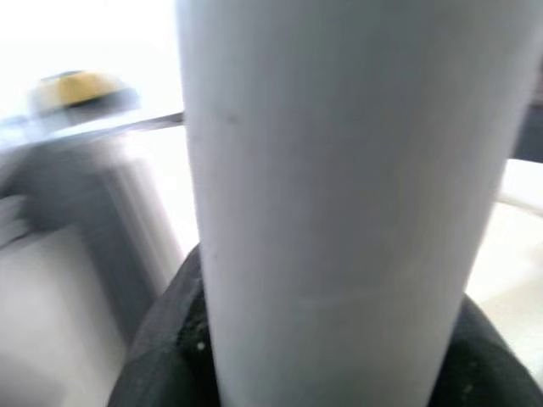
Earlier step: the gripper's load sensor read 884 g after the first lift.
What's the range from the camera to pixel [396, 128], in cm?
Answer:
4.1 cm
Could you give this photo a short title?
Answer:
Close-up with a blurred background
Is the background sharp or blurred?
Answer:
The background is blurred.
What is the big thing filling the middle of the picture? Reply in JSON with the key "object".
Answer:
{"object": "smooth, plain grey-white tapered object, possibly a cup"}
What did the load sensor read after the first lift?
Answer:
It read 884 g after the first lift.
